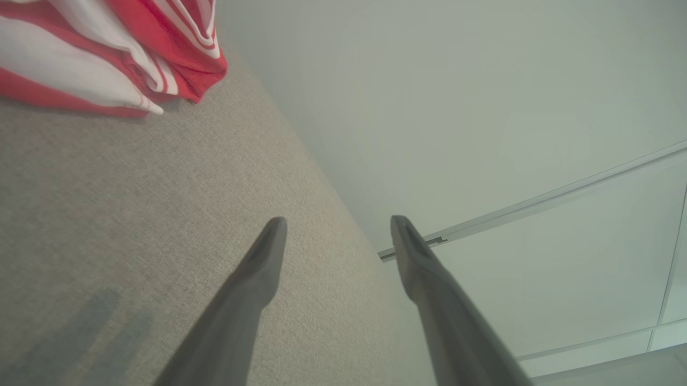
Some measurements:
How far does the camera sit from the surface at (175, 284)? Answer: 6 inches
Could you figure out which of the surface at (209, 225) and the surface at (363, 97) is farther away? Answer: The surface at (363, 97)
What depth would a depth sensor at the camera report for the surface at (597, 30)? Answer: 22 inches
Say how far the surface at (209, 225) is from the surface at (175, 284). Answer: 2 inches
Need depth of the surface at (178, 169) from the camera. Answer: 7 inches
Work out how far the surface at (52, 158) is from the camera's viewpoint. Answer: 5 inches
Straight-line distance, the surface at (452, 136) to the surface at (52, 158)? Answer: 30 inches
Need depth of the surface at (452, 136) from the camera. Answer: 28 inches
